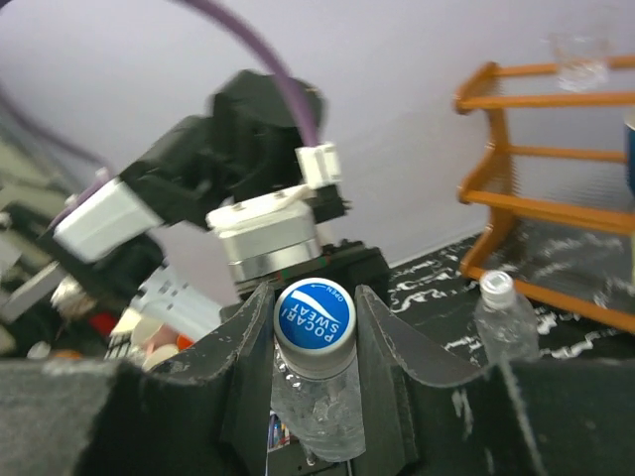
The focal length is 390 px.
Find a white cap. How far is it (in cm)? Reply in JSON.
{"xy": [497, 286], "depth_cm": 39.1}
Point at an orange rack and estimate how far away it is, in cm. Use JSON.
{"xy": [497, 150], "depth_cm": 62.6}
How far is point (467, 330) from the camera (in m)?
0.610
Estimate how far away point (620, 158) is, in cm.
51.9
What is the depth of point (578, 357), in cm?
51.1
